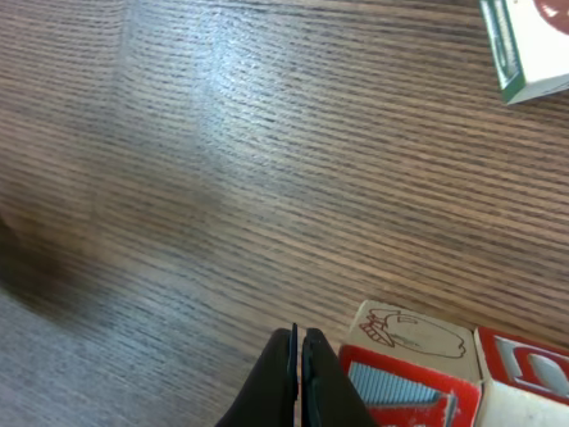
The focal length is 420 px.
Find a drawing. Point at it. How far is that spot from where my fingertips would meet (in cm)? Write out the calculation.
Where the fingertips would meet: pixel (297, 347), depth ≈ 9.5 cm
Drawing: pixel (395, 330), depth ≈ 10.1 cm
Forward = object depth - fingertip depth = 10.1 - 9.5 = 0.6 cm
Right of the fingertips ≈ 2.4 cm
Down from the fingertips ≈ -0.2 cm
Distance = √(forward² + right² + down²) = √(0.6² + 2.4² + (-0.2)²) = 2.5 cm
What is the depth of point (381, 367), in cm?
8.7
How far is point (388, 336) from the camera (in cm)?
9.6
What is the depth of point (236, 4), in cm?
12.3
